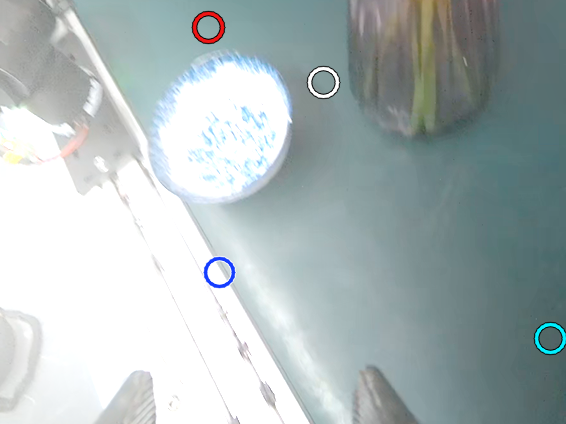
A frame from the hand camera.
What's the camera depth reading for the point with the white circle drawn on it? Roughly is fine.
around 15 in
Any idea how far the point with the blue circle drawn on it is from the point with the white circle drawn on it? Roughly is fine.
around 7 in
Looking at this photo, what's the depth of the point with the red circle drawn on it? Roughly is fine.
around 17 in
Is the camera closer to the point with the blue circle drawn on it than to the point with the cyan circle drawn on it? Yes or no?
no
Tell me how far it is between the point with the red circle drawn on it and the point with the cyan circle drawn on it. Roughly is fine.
around 15 in
